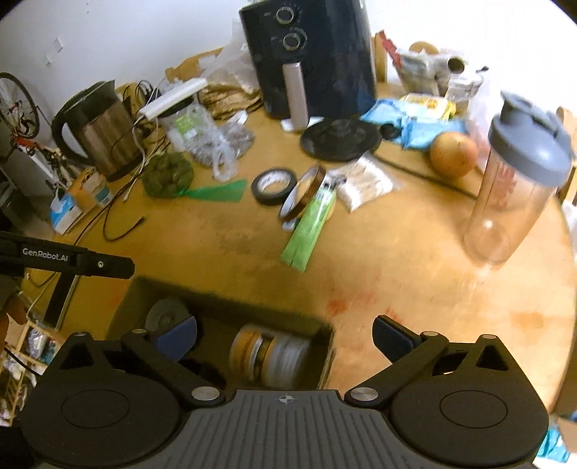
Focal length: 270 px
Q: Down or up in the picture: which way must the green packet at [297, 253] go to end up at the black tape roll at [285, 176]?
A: Up
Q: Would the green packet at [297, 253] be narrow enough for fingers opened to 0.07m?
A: Yep
